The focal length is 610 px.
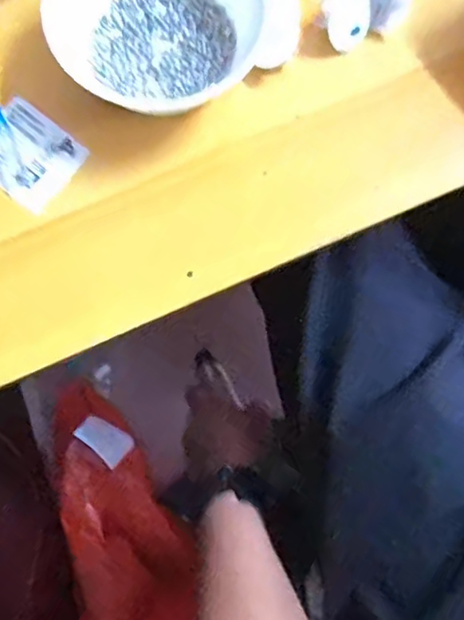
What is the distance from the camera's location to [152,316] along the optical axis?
13.06 inches

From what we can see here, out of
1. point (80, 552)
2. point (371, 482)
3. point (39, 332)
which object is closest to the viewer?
point (39, 332)

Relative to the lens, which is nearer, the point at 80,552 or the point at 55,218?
the point at 55,218

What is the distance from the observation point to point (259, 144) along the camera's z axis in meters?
0.346

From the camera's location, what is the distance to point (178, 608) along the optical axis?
0.654 m

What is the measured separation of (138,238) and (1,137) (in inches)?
3.93

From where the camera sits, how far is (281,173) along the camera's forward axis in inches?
13.57

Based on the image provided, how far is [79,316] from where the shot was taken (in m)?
0.332

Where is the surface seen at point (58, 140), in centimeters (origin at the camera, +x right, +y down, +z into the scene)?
(-10.0, -9.8, 34.2)

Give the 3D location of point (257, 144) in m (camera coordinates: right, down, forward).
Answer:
(0.015, -0.095, 0.346)

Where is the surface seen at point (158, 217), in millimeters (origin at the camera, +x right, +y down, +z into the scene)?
(-41, -52, 337)

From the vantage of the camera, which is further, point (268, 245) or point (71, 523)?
point (71, 523)

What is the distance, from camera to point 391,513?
407 mm

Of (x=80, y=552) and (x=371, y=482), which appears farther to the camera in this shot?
(x=80, y=552)

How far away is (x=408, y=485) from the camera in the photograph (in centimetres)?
40.9

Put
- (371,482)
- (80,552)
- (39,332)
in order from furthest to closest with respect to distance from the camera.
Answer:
(80,552) → (371,482) → (39,332)

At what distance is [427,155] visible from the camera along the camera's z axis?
13.80 inches

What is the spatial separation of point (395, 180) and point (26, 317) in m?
0.219

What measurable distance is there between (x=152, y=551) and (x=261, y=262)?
0.455 meters

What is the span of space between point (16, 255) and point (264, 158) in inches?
5.90

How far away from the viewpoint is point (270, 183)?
0.343 meters

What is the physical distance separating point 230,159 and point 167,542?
0.494 metres

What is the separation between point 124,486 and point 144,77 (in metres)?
0.492
